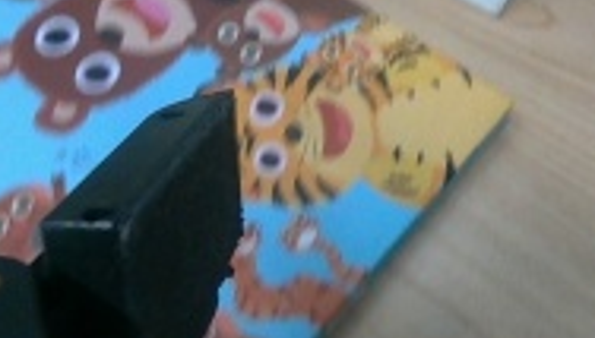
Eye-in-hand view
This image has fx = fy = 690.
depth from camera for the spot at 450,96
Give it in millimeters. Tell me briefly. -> The estimated depth of the spot at 450,96 from the camera is 179 millimeters.
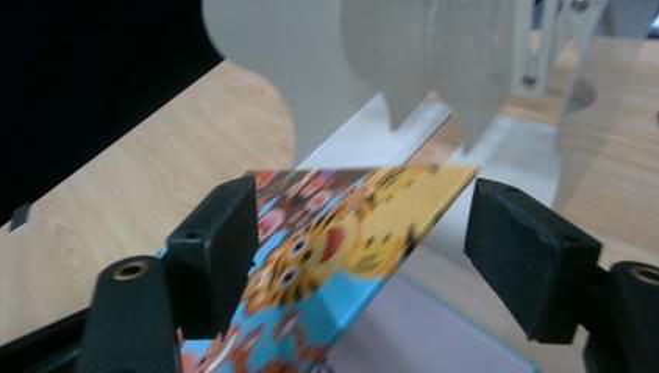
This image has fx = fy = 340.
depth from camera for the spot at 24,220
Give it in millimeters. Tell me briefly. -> The estimated depth of the spot at 24,220 from the camera is 428 millimeters.
